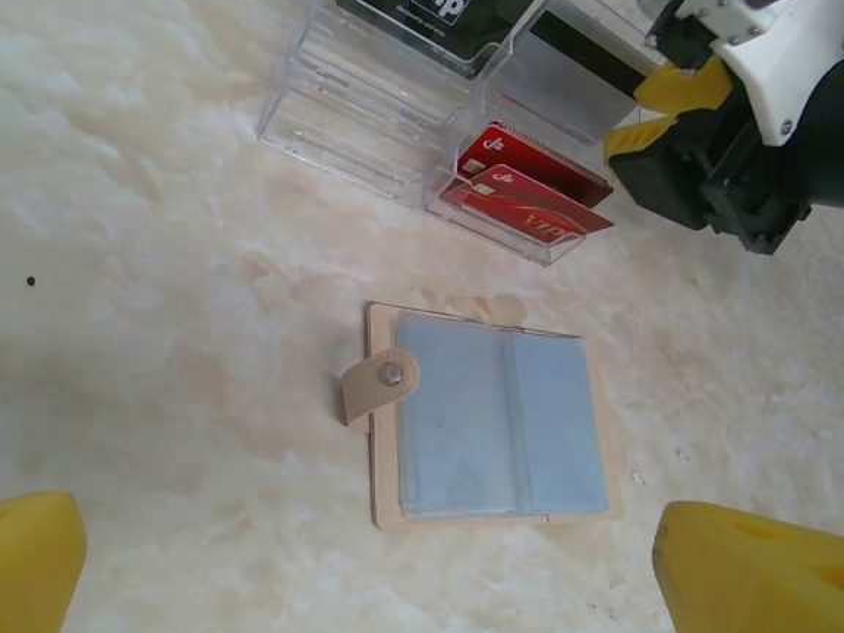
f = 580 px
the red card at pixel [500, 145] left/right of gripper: right
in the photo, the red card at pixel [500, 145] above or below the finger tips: above
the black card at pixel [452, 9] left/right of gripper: right
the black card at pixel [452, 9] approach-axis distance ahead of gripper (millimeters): 250
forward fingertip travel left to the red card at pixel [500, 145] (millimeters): 243
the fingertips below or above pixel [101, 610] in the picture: above
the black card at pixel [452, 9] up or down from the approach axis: up
